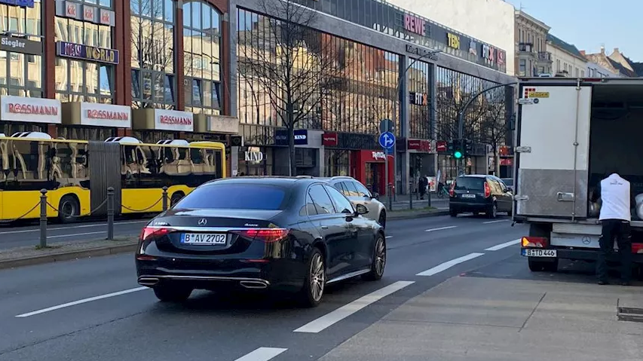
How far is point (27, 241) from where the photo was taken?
20003 millimetres

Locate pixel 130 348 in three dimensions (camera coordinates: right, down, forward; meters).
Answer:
(-1.66, 1.47, 7.54)

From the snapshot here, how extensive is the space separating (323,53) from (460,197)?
18.5m

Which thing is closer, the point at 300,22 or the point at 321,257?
the point at 321,257

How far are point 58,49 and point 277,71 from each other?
980 cm

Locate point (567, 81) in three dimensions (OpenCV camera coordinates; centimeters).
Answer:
(381, -153, 1318)

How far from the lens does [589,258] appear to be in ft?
42.9

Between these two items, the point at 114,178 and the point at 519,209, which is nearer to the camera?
the point at 519,209

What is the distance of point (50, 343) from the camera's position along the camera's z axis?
7809mm

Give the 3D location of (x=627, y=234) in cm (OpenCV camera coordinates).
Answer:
(442, 78, 1222)

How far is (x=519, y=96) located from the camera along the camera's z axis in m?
13.6

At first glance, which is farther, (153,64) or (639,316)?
(153,64)

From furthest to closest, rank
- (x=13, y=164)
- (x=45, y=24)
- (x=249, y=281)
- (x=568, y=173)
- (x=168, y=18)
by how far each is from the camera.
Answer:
(x=168, y=18) > (x=45, y=24) > (x=13, y=164) > (x=568, y=173) > (x=249, y=281)

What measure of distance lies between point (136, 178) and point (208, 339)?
2370cm

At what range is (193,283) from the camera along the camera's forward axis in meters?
9.25

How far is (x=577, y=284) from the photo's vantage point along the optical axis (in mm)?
12463

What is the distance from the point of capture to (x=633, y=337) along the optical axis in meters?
8.36

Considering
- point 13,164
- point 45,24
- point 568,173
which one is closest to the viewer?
point 568,173

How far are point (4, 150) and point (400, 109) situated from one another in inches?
1844

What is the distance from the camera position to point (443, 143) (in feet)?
229

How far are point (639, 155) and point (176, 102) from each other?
33.1 m

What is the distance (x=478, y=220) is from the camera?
3185cm

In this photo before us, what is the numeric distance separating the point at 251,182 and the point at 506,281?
461cm
